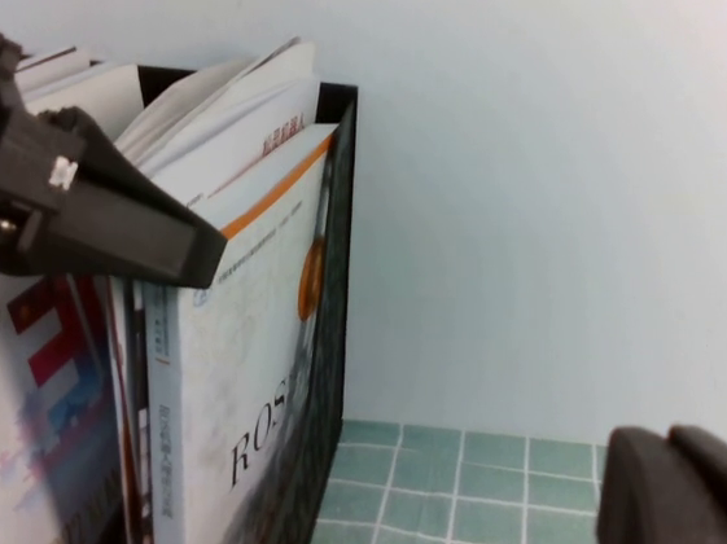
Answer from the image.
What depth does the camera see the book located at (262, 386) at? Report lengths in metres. 0.379 m
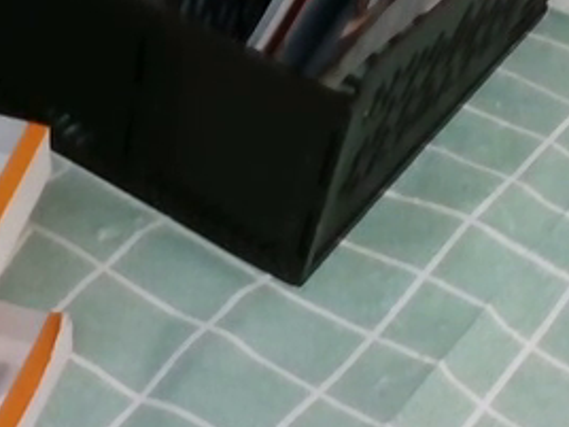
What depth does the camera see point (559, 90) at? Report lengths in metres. 0.595 m
